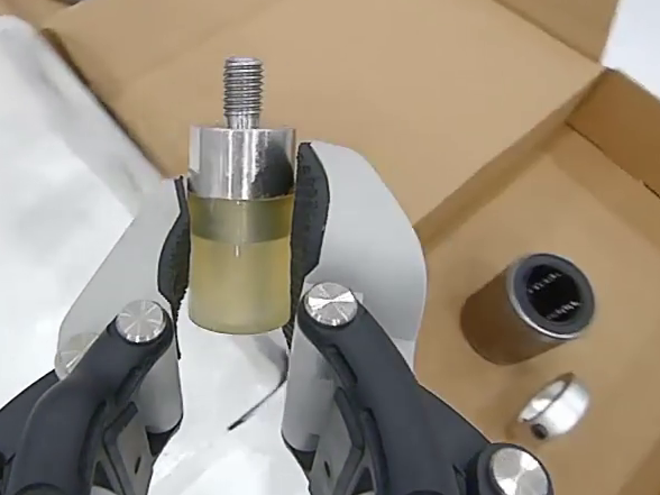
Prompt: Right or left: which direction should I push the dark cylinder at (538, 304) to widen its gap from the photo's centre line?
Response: Right.

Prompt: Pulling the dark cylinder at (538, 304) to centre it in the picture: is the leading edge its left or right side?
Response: Left.

